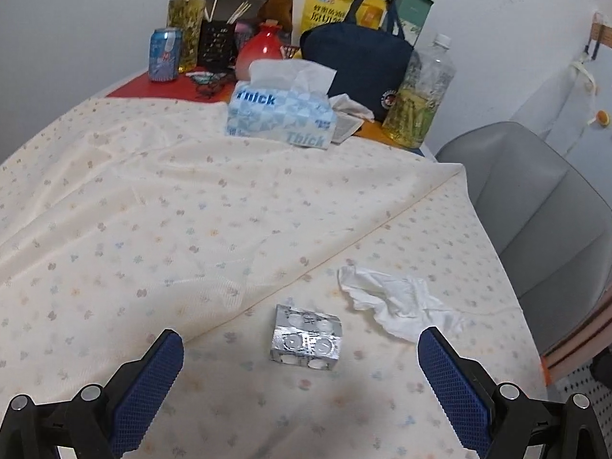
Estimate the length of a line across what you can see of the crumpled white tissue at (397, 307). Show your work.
True size ~ 4.4 cm
Edge pixels: (391, 335), (405, 276)
Size in pixels = sqrt((405 - 391)**2 + (335 - 276)**2) = 61 px
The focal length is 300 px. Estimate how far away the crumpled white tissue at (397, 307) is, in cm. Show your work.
Distance = focal length * true size / size in pixels = 300 * 4.4 / 61 = 21.6 cm
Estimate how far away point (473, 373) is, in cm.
7.5
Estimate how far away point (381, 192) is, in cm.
32.9
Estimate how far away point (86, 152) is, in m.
0.247
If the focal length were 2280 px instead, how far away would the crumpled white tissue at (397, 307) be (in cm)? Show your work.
Distance = focal length * true size / size in pixels = 2280 * 4.4 / 61 = 164.5 cm
